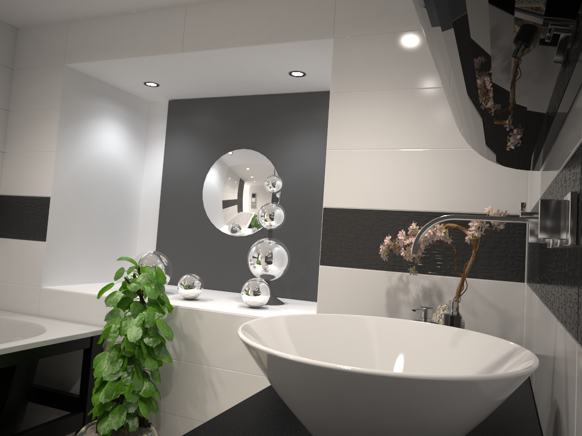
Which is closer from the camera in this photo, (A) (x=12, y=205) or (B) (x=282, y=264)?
(B) (x=282, y=264)

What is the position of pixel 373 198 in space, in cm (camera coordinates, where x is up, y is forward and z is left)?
(1, 234, -38)

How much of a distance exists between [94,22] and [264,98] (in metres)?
1.17

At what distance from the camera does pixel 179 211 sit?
372 centimetres

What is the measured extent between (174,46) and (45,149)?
3.57ft

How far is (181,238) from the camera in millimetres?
3694

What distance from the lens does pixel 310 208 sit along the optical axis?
3.33 metres

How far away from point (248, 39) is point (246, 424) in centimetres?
210

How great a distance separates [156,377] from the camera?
248cm

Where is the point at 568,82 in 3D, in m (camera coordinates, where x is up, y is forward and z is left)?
(0.17, 0.70, -0.39)

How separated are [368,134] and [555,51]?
5.82ft

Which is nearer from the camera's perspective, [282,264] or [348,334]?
[348,334]

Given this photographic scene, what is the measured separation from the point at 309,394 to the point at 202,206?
295cm

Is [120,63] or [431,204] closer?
[431,204]

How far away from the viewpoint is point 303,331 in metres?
1.18

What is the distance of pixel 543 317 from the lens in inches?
47.6

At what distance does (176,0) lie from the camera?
281 cm

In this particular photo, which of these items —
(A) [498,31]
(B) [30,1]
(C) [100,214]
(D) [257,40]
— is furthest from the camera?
(C) [100,214]

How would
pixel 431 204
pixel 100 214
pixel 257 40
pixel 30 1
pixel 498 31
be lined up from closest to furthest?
pixel 498 31 → pixel 431 204 → pixel 257 40 → pixel 30 1 → pixel 100 214

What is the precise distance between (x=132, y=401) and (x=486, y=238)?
68.8 inches

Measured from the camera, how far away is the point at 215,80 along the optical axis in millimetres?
3300

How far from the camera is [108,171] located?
357 centimetres

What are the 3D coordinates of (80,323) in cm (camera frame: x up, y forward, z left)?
(-71, 290, 121)
